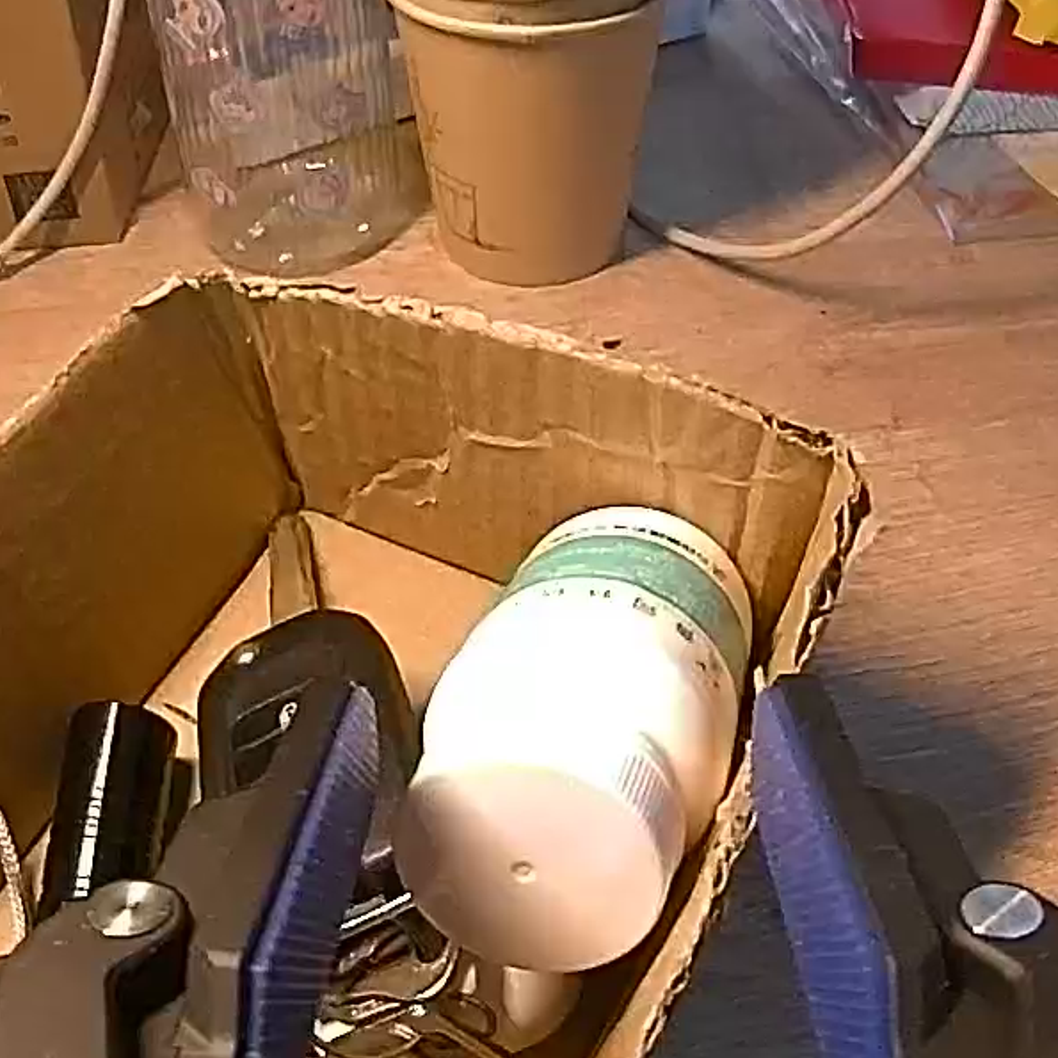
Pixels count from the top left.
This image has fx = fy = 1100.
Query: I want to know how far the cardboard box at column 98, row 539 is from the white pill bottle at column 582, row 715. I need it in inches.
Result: About 4.2 inches.
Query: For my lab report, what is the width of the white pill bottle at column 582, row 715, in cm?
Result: About 3.8 centimeters.
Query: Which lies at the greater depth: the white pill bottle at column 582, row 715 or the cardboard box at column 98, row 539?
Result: The cardboard box.
